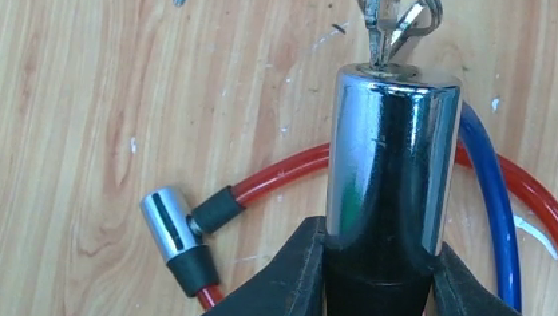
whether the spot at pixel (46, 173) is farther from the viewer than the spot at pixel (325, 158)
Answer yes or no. Yes
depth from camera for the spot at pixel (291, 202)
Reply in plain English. Looking through the camera, the spot at pixel (291, 202) is about 0.328 meters away.
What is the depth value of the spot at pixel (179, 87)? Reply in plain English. From where the picture was taken, the spot at pixel (179, 87) is about 0.370 meters away.
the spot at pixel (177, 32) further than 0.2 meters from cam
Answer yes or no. Yes
